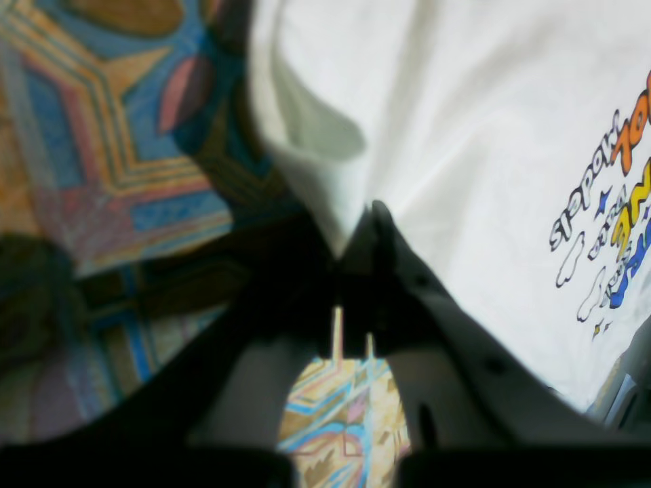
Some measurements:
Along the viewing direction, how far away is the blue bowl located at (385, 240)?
I don't see the blue bowl anywhere in the frame.
Locate the T-shirt with one point.
(489, 135)
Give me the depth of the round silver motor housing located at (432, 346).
I can't spot any round silver motor housing.
